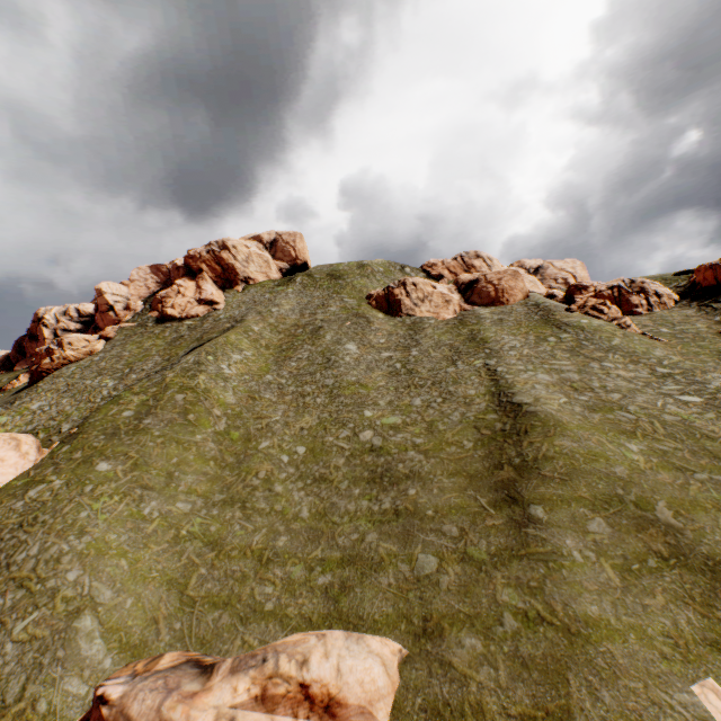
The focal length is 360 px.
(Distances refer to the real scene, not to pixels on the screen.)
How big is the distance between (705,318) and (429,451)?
38588mm

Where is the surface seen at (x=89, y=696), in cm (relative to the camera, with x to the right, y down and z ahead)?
(-1120, 1390, 1491)

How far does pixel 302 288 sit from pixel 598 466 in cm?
5969

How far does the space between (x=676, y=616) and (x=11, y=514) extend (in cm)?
3604

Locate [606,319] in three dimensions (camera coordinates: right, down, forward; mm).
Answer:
(28913, -4830, 42344)

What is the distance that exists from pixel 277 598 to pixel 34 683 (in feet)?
32.9

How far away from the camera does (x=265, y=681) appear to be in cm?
1321

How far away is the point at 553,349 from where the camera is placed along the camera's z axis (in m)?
37.0

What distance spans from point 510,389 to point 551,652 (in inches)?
798

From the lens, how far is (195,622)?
18.0 m

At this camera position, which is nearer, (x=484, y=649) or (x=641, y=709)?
(x=641, y=709)

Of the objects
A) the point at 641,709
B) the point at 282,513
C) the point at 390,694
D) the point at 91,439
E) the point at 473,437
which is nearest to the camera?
the point at 641,709

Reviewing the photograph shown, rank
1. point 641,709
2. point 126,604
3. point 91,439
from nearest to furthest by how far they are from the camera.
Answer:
point 641,709 < point 126,604 < point 91,439

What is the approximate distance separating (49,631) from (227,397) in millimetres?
22127

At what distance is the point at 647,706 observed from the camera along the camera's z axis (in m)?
11.7

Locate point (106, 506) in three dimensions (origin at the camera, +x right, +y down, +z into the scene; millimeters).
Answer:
(-16516, 9485, 23438)

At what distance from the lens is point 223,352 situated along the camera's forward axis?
4434 centimetres

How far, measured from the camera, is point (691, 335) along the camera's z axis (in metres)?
37.3

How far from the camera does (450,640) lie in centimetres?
1491

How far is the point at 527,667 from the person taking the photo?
13312 mm

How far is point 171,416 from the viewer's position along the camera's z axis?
33.2 meters
